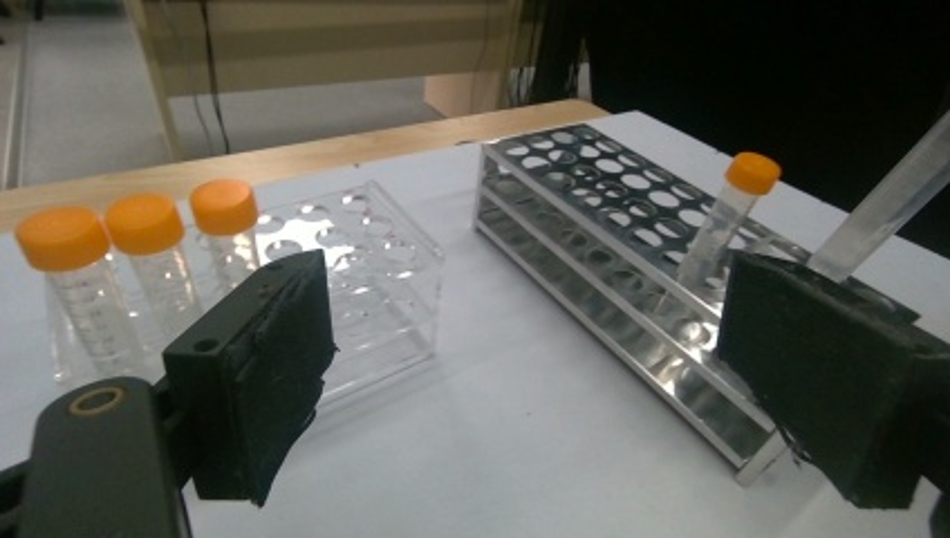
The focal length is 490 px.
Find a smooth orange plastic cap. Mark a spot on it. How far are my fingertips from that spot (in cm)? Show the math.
Where the fingertips would meet: pixel (516, 301), depth ≈ 11.4 cm
Smooth orange plastic cap: pixel (61, 236), depth ≈ 14.3 cm
Forward = object depth - fingertip depth = 14.3 - 11.4 = 2.9 cm
Right of the fingertips ≈ -13.2 cm
Down from the fingertips ≈ -1.7 cm
Total distance = √(forward² + right² + down²) = √(2.9² + (-13.2)² + (-1.7)²) = 13.6 cm
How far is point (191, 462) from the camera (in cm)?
6.6
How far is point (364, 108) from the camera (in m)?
2.23
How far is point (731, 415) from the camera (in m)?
0.24
